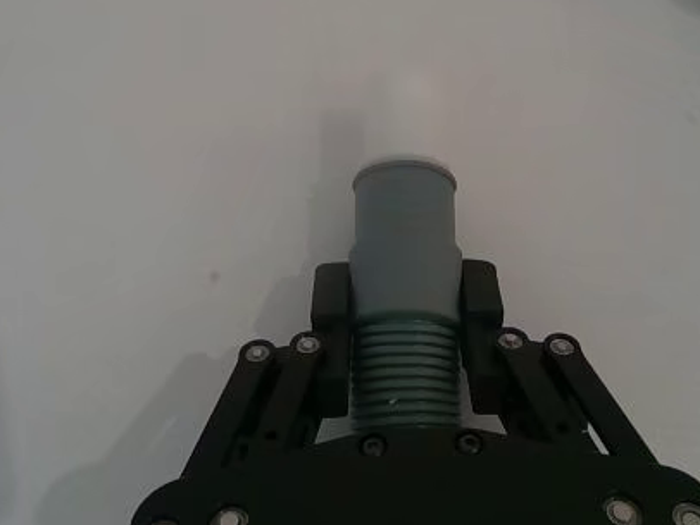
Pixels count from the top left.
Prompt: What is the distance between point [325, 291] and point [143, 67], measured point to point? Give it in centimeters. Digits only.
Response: 8.5

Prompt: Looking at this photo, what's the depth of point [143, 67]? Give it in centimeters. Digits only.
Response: 18.6

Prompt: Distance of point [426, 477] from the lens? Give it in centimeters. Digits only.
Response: 10.5

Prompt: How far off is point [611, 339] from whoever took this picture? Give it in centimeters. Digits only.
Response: 15.5

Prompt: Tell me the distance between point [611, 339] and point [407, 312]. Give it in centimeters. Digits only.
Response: 4.9

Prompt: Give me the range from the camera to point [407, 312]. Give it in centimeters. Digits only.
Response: 14.9

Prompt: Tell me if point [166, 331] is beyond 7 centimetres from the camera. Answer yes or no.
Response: yes

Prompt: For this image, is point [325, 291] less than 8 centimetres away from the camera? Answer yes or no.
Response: no

